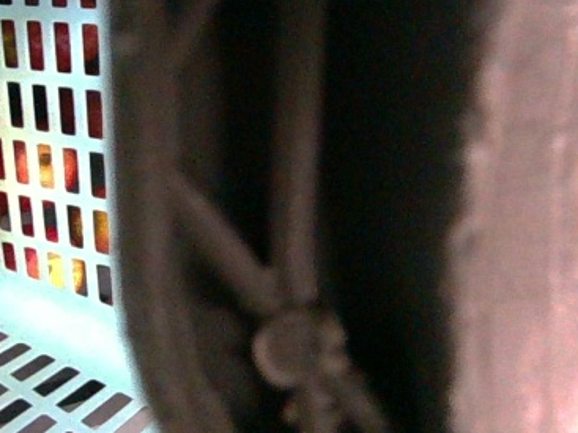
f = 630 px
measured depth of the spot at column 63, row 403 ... 26 cm
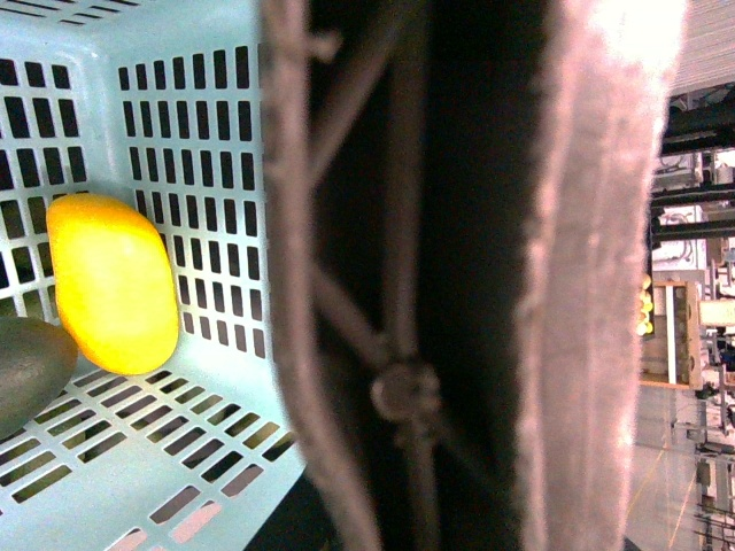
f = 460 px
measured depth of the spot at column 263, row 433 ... 27 cm
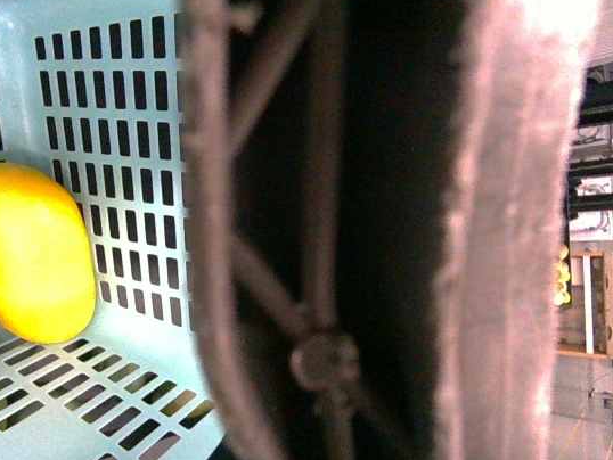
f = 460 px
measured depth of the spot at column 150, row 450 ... 23 cm
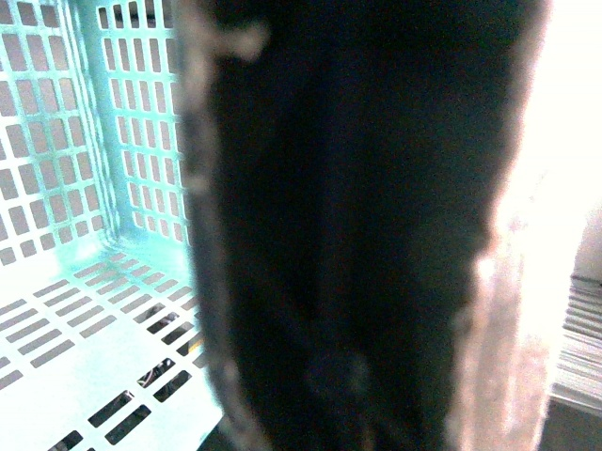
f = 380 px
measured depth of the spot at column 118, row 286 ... 33 cm
